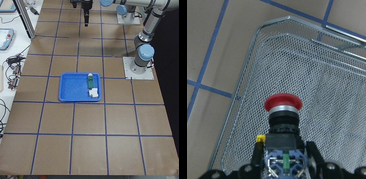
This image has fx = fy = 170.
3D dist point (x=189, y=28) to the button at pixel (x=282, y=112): 34.5 cm
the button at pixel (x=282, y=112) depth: 16.3 cm
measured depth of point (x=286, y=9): 41.4 cm
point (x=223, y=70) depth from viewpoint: 39.8 cm
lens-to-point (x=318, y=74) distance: 41.0 cm
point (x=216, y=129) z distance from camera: 39.7 cm
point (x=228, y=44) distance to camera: 40.0 cm
